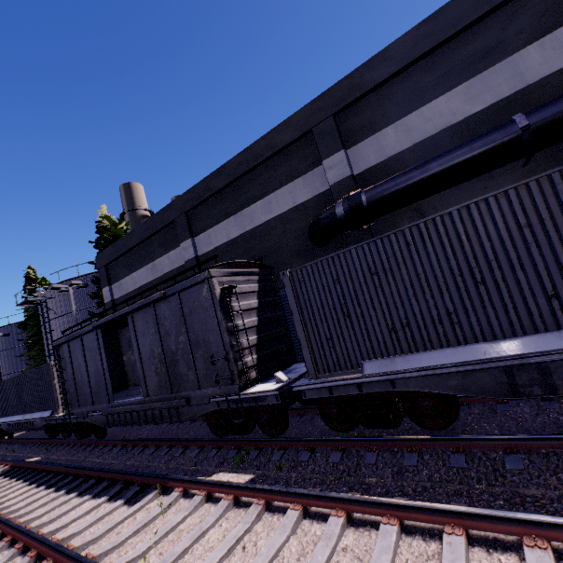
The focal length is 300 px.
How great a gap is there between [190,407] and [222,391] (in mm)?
1783

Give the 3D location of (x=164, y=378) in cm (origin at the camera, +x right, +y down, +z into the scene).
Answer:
(-372, 309, 952)

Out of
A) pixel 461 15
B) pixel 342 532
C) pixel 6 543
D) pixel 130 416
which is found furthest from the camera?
pixel 130 416

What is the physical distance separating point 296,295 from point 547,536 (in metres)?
5.25

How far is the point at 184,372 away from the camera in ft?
29.4

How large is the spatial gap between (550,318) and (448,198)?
5883 mm

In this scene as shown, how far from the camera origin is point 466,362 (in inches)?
200

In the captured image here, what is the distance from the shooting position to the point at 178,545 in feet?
15.5

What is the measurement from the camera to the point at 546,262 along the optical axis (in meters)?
4.63

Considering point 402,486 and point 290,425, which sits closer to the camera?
point 402,486

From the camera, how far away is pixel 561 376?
451 cm

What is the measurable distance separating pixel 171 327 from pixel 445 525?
26.0 ft

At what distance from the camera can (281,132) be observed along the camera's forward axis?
12464 mm

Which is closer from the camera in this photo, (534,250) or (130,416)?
(534,250)

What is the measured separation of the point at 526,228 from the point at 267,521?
628 centimetres

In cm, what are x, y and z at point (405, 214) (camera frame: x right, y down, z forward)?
(422, -228, 1016)

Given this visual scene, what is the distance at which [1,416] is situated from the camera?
814 inches

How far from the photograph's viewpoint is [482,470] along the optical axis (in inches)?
184

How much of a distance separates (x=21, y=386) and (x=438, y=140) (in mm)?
24873

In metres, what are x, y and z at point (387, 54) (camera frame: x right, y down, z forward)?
(3.57, -7.67, 10.02)

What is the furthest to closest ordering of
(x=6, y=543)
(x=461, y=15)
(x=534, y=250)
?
(x=461, y=15), (x=6, y=543), (x=534, y=250)

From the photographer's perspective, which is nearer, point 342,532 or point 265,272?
point 342,532

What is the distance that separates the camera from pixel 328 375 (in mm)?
6740
